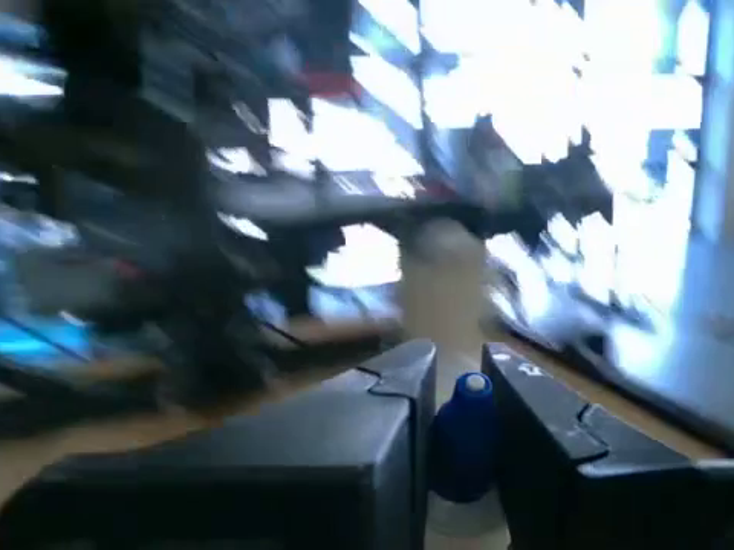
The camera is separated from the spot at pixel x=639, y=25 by 2.93 m.
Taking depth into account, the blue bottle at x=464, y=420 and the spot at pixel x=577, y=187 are 3.38 m apart.
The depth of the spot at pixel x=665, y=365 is 2.33 m.
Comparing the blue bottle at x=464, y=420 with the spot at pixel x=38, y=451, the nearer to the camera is the blue bottle at x=464, y=420.
